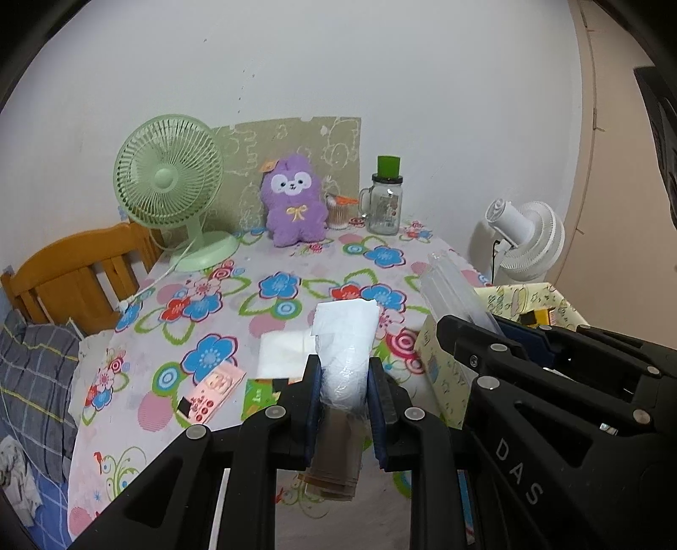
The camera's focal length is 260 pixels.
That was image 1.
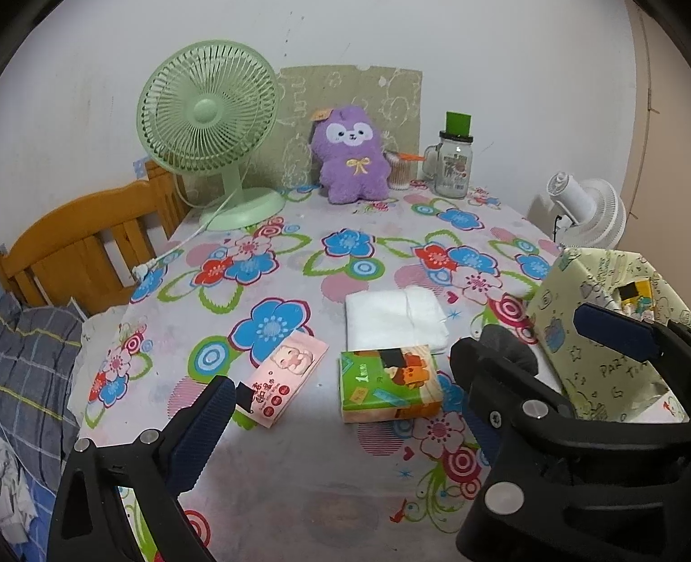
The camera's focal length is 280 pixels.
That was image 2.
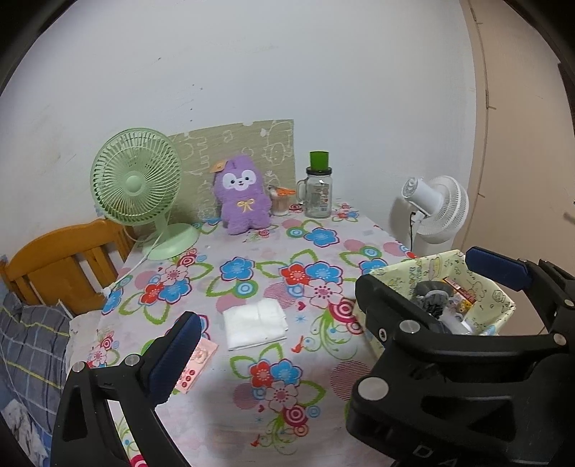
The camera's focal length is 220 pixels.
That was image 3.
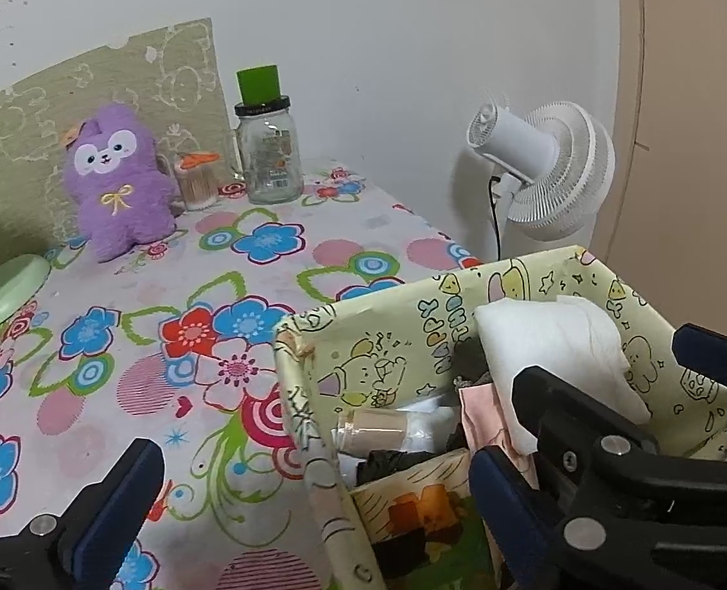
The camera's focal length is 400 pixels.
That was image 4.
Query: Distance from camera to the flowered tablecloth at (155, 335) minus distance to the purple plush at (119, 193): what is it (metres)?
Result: around -0.098 m
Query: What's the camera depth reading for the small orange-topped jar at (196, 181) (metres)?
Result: around 0.501 m
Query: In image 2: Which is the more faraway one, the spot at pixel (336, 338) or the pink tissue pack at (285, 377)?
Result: the spot at pixel (336, 338)
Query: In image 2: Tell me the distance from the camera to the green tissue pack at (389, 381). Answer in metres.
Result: around 0.184 m
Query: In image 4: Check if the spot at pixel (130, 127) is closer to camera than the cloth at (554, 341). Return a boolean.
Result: false
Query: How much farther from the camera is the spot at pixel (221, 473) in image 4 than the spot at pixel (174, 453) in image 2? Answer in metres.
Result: 0.154 m
